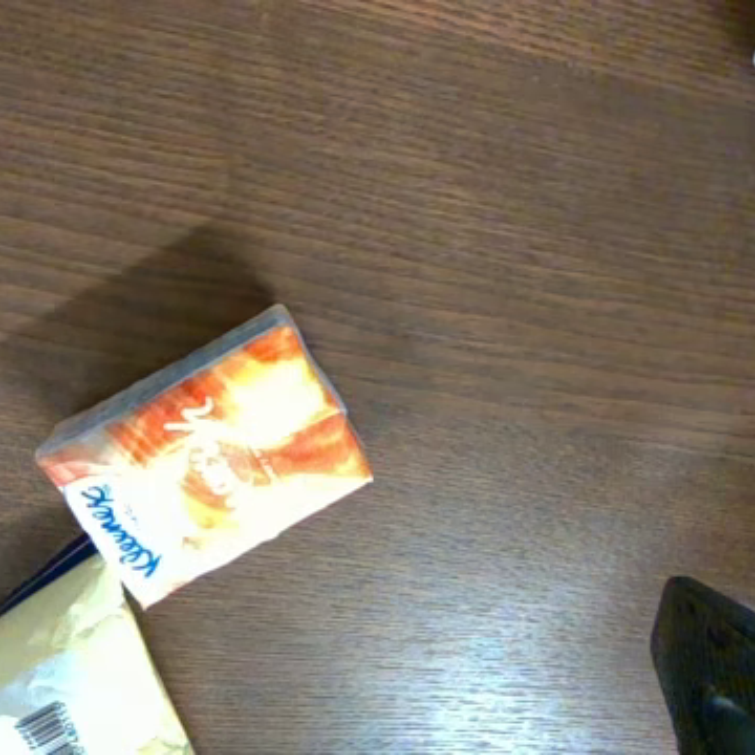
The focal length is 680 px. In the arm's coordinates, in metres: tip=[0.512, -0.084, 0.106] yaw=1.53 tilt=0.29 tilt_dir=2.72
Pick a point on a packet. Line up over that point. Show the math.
Packet: at (212, 454)
Spot straight below the gripper: (285, 449)
Error right in the image ≈ -0.019 m
Error up in the image ≈ -0.001 m
Image right, in the arm's axes = (cos(yaw), sin(yaw)) = (cos(1.53), sin(1.53)) = (0.041, 0.999)
Image up, in the arm's axes = (-sin(yaw), cos(yaw)) = (-0.999, 0.041)
Move = error right × image right + error up × image up = -0.019 × (0.041, 0.999) + (-0.001) × (-0.999, 0.041) = (0.000, -0.019) m
Target = tip + move = (0.512, -0.084) + (0.000, -0.019) = (0.512, -0.103) m
Distance to move = √(0.000² + (-0.019)²) = 0.019 m
Lined up already (within 0.02 m)? 0.019 < 0.02, so yes
